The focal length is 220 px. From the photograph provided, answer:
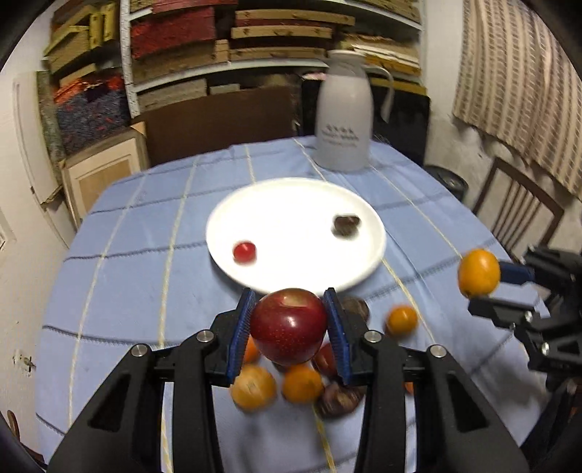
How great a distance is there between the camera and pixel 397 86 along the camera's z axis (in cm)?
106.2

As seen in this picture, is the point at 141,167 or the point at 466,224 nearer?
the point at 466,224

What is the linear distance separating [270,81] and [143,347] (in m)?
1.34

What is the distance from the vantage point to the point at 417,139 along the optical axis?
4.313 feet

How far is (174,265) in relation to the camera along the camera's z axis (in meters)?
0.30

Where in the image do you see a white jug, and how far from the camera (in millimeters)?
[344, 120], 431 millimeters

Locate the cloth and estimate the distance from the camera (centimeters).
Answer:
(120, 291), 26.0 centimeters

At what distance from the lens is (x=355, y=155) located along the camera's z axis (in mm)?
484

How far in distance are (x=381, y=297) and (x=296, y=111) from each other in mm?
1168

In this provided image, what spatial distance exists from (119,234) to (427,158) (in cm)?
187.2

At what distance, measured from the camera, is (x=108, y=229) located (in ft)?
1.20

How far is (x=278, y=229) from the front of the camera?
13.70 inches

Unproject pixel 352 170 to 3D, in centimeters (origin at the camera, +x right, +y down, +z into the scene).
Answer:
(15.5, -16.7, 50.7)

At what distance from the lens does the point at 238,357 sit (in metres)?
0.08

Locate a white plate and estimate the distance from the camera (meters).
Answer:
(367, 262), 0.272 meters

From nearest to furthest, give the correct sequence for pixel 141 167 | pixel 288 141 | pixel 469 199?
pixel 288 141, pixel 141 167, pixel 469 199

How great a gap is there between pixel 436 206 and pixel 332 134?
0.28 meters

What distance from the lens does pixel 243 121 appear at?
1072mm

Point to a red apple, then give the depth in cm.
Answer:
(288, 325), 9.2 cm

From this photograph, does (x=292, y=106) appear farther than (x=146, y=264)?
Yes

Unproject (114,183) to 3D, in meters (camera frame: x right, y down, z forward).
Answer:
(-0.548, -0.174, 0.531)

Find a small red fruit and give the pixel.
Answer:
(244,251)
